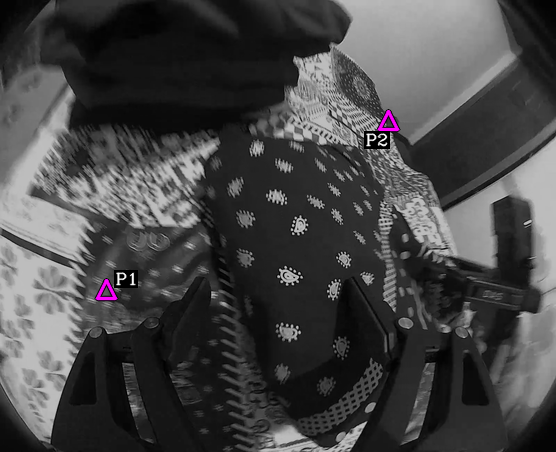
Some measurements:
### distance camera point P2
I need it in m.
1.3

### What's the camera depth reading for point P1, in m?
0.1

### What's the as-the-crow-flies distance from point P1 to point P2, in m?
1.8

